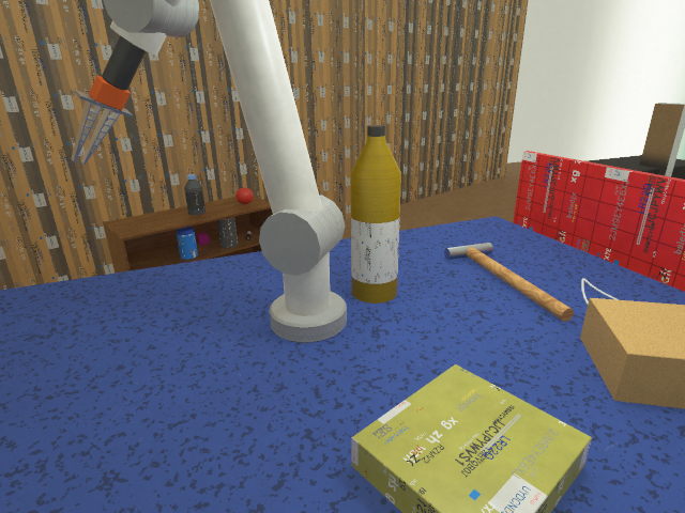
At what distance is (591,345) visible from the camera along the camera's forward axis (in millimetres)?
622

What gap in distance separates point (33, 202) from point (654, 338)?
109.06 inches

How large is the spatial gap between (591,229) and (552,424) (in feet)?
2.528

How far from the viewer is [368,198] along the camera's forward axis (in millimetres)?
710

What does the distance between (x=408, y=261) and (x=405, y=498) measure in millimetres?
614

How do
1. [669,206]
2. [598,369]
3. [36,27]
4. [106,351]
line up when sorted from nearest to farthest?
[598,369], [106,351], [669,206], [36,27]

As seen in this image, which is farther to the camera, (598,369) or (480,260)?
(480,260)

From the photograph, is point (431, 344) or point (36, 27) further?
point (36, 27)

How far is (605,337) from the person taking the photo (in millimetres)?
577

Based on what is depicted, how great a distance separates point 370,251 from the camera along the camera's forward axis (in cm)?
74.6

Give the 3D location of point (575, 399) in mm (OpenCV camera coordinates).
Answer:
(297, 182, 542)

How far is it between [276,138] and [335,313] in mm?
284

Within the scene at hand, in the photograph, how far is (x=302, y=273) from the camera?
2.057ft

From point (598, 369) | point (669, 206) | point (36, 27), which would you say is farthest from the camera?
point (36, 27)

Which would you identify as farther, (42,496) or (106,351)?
(106,351)

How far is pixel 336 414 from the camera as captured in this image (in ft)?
1.723

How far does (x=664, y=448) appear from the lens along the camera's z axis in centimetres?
46.9

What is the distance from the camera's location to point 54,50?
2194 mm

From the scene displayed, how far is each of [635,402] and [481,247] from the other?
0.488 m

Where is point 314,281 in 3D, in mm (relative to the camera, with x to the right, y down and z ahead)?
(-44, 39, 657)

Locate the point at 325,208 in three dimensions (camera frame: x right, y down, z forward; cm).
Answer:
(-2.5, -7.3, 65.2)

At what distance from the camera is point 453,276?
0.886 meters

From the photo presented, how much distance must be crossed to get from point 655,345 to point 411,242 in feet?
1.998
